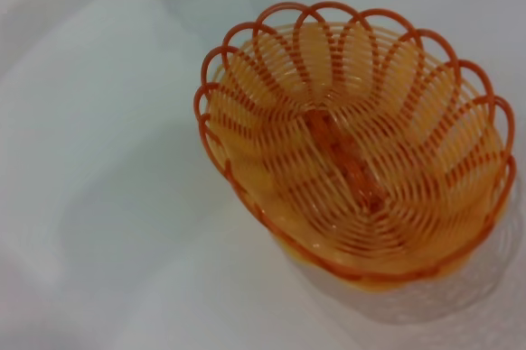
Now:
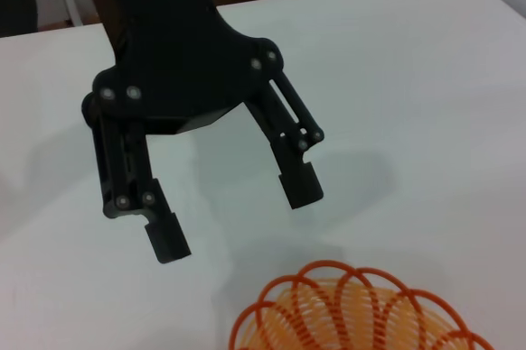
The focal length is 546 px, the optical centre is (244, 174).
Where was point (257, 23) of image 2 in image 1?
out of view
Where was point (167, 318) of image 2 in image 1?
[148, 113]
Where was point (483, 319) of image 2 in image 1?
[436, 57]
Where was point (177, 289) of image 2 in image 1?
[152, 90]
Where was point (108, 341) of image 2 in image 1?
[97, 138]
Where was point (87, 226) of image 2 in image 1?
[57, 60]
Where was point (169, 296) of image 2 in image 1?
[146, 96]
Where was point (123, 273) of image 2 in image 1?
[99, 88]
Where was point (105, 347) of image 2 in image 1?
[95, 143]
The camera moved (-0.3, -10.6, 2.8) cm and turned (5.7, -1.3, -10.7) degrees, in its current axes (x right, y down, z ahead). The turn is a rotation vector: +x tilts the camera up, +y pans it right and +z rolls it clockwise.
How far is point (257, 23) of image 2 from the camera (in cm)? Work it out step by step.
Match in image 1: out of view, so can't triangulate
Depth by eye ≈ 60.6 cm
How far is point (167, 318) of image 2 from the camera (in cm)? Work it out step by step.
Match in image 1: (148, 113)
Lens distortion: small
With the camera's turn undone = (148, 113) rotated by (-5.7, 1.3, 10.7) degrees = (169, 152)
Shift in y = 152 − 318 = -166 px
Pixels from centre = 152 − 174 = -22 px
Depth = (focal length × move down − pixels from centre × move ahead) / shift = (546 × (-10.6) − (-22) × 2.8) / (-166) = (-5787.6 − (-61.6)) / (-166) = -5726 / (-166) = 34.5 cm
